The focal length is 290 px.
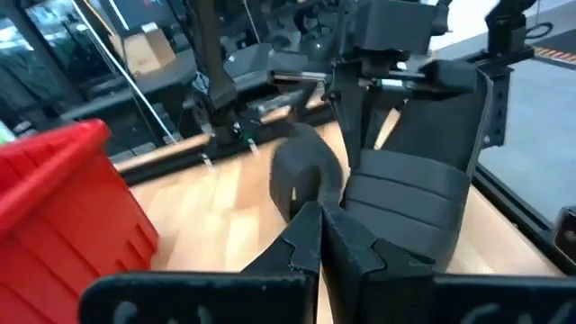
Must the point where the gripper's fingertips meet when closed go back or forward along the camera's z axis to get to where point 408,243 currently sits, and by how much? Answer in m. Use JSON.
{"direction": "forward", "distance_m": 0.129}

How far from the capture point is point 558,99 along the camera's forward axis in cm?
153.9

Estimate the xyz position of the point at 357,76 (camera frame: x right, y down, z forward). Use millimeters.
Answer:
(58, -77, 253)

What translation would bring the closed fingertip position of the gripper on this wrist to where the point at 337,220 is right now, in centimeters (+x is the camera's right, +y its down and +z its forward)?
(0.3, -0.3, -2.5)

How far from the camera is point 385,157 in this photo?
250 mm

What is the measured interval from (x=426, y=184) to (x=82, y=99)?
1218 millimetres

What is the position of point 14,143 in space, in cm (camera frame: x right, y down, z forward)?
(-37.9, -3.0, 39.6)

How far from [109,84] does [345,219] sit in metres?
1.213

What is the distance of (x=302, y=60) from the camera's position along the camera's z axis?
250 mm

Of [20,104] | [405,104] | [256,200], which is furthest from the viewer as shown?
[20,104]

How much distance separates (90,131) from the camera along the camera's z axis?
1.167 feet

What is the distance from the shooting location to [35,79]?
11.045 ft

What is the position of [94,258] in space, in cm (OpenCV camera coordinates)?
(-22.5, 10.7, 33.0)

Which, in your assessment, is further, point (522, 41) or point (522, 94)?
point (522, 94)

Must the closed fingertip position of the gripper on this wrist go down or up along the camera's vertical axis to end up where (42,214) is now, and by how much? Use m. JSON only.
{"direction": "down", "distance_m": 0.028}

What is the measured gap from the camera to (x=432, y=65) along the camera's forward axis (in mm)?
255

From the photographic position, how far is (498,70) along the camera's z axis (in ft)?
1.886

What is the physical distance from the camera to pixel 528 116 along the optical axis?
1.502 metres

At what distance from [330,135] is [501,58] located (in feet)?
1.192

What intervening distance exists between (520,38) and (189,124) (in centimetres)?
90.6

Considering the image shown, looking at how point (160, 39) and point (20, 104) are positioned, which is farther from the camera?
point (20, 104)

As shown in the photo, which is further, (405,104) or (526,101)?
(526,101)

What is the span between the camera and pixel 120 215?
1.275 feet

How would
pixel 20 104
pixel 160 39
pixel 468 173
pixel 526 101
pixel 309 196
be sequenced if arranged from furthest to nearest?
pixel 20 104
pixel 526 101
pixel 160 39
pixel 309 196
pixel 468 173

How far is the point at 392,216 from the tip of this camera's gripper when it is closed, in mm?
157

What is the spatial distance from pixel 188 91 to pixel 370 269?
98.4 cm

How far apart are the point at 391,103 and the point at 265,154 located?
1.253 feet
